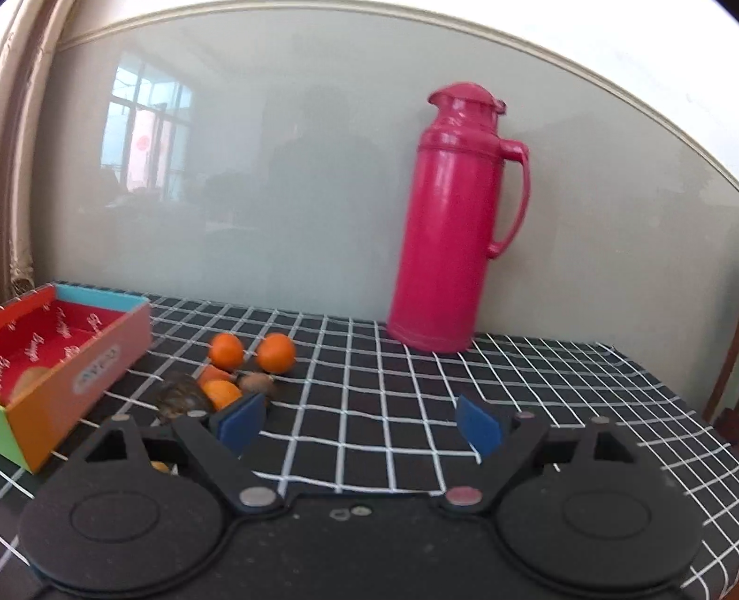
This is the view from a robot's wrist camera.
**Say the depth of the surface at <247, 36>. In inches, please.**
Roughly 17.7 in.

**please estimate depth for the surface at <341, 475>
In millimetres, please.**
Roughly 232 mm.

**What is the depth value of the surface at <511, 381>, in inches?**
Roughly 16.5 in.

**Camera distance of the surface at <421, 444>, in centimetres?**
Roughly 28.0 cm.

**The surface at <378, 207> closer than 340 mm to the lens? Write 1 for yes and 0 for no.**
0

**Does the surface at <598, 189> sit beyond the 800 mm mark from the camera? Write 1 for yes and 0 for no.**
0

